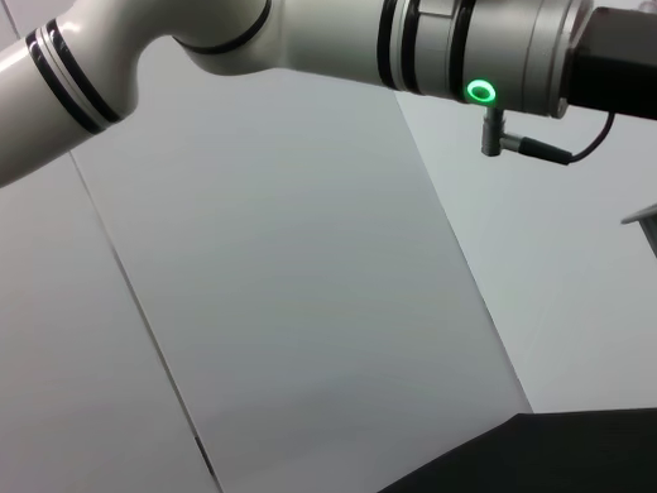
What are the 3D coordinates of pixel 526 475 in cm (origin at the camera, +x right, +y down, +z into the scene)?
(18.7, 21.7, 71.2)

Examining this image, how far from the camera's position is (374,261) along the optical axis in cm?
90.7

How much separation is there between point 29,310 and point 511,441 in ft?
1.703

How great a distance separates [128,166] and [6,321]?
0.640 feet

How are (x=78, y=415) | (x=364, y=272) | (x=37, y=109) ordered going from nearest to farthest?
(x=37, y=109) → (x=78, y=415) → (x=364, y=272)

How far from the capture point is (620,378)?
0.818 m

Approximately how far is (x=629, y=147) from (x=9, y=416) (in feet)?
2.050

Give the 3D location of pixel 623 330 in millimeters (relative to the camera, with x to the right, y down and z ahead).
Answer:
(310, 88, 792)

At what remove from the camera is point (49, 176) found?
779 mm

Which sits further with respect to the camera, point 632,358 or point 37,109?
point 632,358

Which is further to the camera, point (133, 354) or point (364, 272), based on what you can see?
point (364, 272)

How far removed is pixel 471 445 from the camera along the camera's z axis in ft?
2.878

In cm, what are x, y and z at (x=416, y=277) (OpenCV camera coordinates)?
(10.7, 3.8, 92.7)

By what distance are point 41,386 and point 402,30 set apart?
0.535 metres

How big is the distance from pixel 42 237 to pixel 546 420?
0.578 metres

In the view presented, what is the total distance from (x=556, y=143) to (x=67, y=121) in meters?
0.542

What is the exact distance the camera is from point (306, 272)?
2.845 feet

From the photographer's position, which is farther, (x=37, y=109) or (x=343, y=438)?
(x=343, y=438)

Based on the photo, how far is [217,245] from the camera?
2.729 ft

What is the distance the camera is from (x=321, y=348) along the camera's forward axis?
85.6 cm

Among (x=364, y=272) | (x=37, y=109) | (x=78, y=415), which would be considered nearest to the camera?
(x=37, y=109)

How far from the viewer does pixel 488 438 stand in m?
0.882

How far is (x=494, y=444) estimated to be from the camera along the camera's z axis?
851 millimetres
